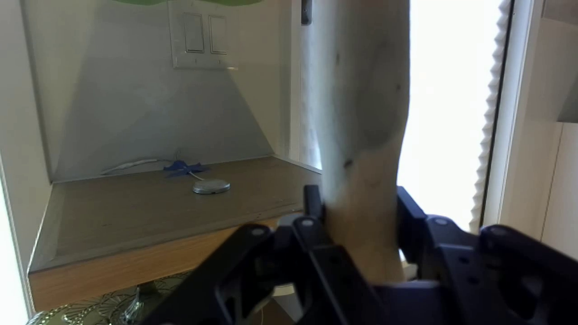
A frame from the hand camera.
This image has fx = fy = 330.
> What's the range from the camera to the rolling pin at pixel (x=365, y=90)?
About 129 mm
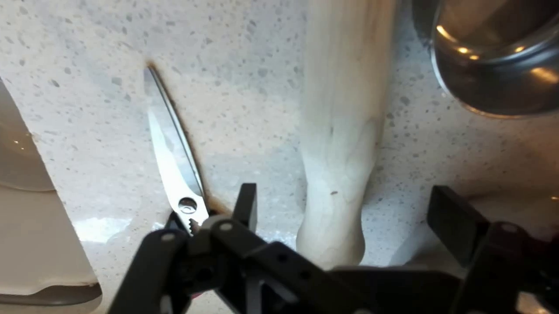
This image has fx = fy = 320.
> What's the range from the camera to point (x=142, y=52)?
About 151 mm
